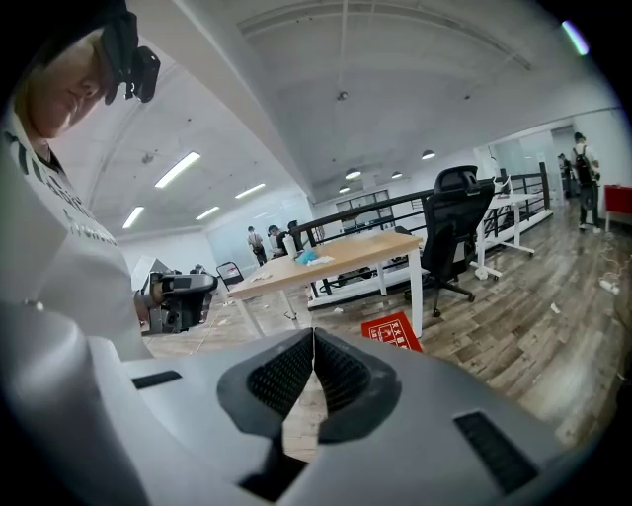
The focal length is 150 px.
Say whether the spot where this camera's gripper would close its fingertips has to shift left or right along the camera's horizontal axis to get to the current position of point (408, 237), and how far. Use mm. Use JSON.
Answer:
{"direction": "right", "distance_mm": 587}

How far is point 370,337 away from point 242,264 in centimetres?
621.4

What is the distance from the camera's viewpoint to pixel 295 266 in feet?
3.342

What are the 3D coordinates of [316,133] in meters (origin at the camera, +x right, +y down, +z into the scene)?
(0.063, -3.212, 3.266)

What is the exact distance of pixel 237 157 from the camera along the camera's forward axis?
3.496 meters

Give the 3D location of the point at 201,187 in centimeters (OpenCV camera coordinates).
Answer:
(-368.1, -227.9, 397.2)

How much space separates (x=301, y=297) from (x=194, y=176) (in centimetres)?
450.4

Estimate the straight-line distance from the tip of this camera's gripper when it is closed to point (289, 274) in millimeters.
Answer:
785

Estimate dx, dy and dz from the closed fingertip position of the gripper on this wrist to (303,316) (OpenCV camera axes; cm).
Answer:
(-12.1, 68.5, 164.8)

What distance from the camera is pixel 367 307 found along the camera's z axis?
152.0 centimetres

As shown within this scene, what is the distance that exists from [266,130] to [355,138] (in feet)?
11.994

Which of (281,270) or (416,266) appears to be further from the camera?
(281,270)

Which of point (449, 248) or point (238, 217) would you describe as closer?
point (449, 248)

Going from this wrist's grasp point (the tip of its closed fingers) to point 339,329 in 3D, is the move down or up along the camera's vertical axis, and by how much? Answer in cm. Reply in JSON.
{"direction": "down", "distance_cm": 65.1}

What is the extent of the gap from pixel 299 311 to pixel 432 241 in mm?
1646

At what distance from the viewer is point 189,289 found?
22.5 centimetres

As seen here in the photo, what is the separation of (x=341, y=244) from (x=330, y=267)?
493mm

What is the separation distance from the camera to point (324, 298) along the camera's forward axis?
1.820 metres

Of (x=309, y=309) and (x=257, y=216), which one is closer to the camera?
(x=309, y=309)

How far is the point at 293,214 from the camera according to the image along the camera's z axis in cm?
548.7

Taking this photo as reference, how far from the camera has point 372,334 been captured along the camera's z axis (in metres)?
0.536

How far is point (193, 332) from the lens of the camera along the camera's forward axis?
200.5cm

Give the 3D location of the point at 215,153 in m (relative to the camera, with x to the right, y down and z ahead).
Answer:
(-2.493, -2.613, 2.942)

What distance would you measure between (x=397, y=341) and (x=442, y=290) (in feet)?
4.404

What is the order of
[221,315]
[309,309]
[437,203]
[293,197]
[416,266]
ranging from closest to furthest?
[437,203] → [416,266] → [309,309] → [221,315] → [293,197]

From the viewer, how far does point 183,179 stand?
10.326 feet

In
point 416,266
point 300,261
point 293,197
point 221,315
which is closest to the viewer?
point 416,266
